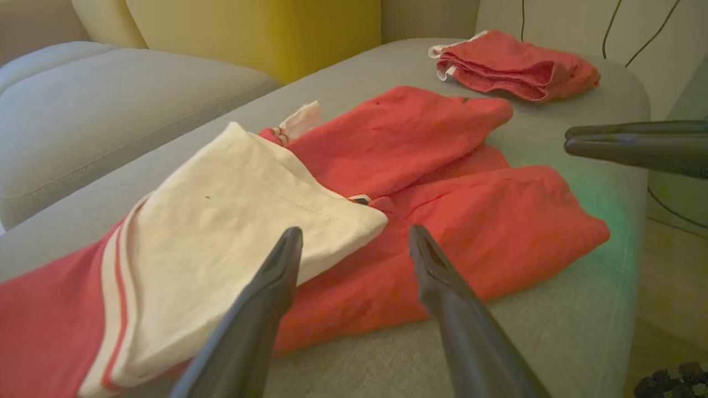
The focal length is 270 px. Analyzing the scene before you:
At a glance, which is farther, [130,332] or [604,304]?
[604,304]

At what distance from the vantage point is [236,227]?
0.444 ft

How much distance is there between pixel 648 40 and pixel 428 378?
0.94 m

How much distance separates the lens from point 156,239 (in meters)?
0.13

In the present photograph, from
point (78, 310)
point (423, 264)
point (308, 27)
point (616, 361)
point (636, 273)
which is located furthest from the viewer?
point (308, 27)

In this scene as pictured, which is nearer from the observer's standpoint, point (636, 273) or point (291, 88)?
point (636, 273)

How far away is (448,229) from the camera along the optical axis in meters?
0.16

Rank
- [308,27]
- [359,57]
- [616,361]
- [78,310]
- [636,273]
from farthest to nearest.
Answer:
[308,27] → [359,57] → [636,273] → [616,361] → [78,310]

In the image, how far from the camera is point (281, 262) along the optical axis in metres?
0.08

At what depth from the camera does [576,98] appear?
0.31 m

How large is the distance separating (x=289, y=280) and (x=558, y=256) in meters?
0.15

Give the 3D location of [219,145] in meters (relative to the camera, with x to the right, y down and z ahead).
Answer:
(-0.075, -0.036, 0.150)

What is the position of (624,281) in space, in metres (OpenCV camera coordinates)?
(0.178, 0.047, 0.170)

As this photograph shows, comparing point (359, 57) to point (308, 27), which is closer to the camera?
point (359, 57)

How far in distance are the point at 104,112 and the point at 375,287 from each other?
0.62m

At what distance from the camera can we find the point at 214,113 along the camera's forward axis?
51.6cm

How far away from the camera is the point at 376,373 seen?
0.13m

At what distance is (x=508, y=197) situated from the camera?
0.568ft

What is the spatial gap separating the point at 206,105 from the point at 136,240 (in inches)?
18.79

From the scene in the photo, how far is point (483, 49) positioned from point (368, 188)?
288mm

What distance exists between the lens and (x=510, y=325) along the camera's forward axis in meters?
0.14

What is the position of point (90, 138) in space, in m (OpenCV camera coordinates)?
(-0.436, -0.119, 0.428)

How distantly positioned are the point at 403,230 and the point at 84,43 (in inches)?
87.23
